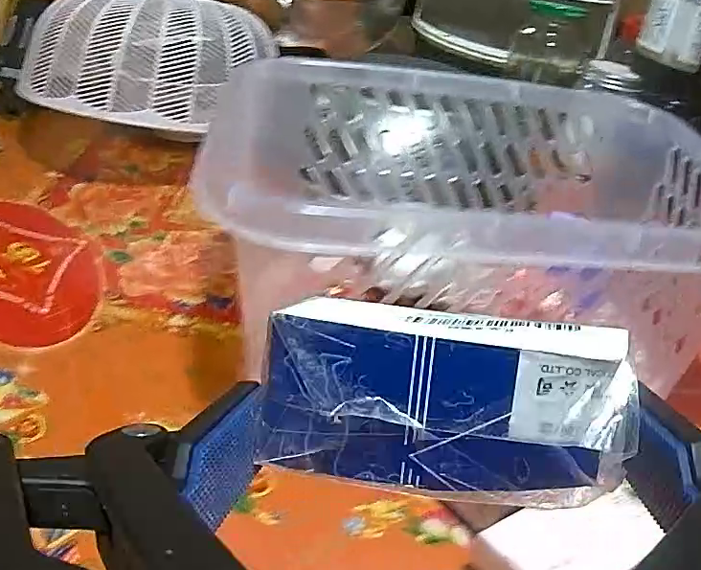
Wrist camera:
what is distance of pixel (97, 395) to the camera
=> 13.6 inches, roughly.
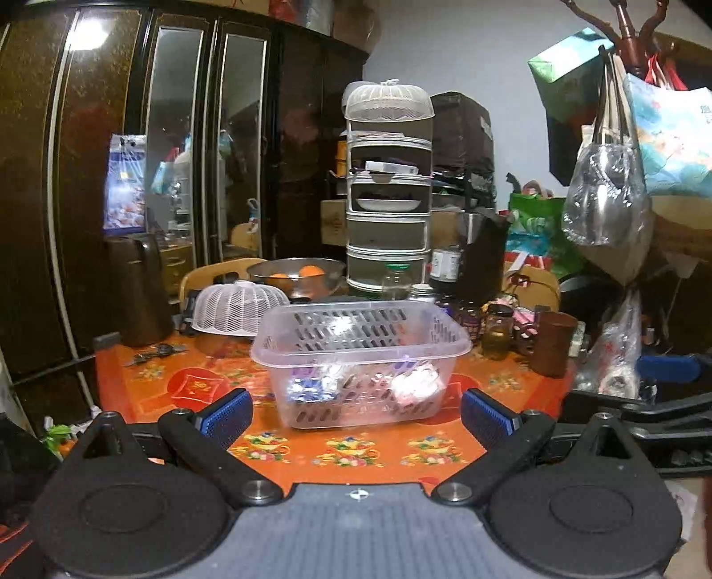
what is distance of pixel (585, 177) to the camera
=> 22.1 inches, roughly.
